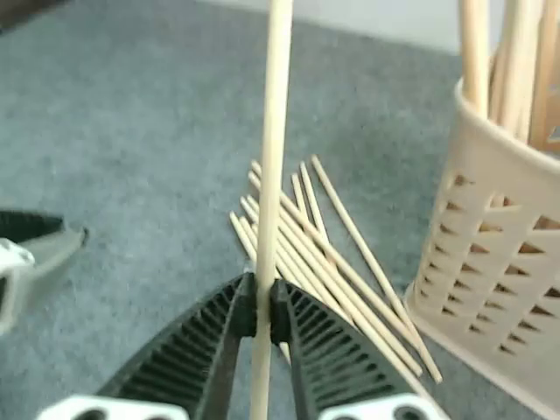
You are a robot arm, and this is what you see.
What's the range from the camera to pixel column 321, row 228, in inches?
Roughly 11.3 in.
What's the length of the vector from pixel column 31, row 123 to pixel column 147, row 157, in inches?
I'd say 5.9 in.
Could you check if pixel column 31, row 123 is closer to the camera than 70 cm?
Yes.
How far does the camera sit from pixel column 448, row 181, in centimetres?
That's 15.2 cm.
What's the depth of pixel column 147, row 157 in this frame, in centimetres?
Close to 35.7 cm.
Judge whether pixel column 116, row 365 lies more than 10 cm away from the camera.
Yes.
